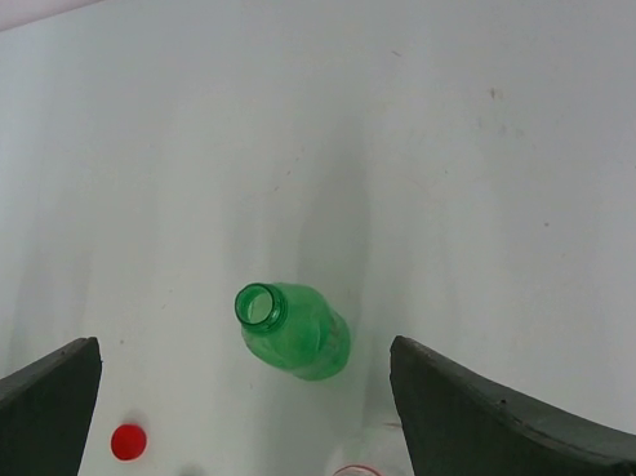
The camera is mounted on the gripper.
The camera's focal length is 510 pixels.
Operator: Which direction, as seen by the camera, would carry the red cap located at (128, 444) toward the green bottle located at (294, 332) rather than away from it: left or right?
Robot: Right
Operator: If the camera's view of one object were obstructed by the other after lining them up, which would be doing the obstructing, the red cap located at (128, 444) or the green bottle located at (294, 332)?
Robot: The green bottle
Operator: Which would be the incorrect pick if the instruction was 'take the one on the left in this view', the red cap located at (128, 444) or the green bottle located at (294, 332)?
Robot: The green bottle
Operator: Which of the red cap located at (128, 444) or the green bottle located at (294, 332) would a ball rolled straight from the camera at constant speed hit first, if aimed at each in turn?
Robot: The green bottle
